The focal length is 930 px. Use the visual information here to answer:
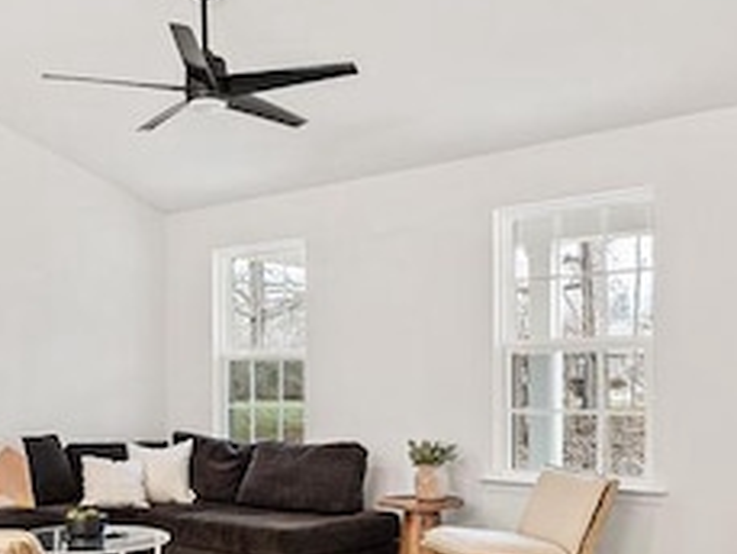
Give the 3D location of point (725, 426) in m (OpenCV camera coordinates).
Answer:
(1.72, 0.74, 4.52)

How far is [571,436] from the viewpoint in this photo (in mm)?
5161

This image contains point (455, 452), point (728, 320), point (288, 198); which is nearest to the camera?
point (728, 320)

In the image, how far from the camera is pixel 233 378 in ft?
22.8

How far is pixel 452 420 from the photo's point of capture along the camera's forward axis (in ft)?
18.1

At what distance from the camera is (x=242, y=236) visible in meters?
6.79

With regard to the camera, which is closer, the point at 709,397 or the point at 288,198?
the point at 709,397

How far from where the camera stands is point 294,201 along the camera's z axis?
255 inches

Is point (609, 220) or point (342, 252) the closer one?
point (609, 220)

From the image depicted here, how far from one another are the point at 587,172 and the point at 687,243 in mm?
695

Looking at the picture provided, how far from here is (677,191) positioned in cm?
481

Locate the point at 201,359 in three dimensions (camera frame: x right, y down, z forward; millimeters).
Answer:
(-1279, 645, 7019)

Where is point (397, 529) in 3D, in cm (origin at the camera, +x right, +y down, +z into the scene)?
(16, 149, 535)

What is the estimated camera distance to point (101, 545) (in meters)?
4.30

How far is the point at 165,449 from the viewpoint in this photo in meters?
6.15

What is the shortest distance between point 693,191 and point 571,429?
141cm

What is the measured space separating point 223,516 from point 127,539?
2.74 ft

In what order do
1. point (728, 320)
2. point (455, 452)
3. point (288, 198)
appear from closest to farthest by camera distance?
point (728, 320), point (455, 452), point (288, 198)

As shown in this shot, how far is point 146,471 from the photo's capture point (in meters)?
5.92

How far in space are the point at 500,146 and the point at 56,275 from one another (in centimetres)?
326

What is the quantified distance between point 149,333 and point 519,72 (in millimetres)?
3758

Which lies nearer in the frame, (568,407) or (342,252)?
(568,407)

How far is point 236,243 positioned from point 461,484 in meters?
2.53
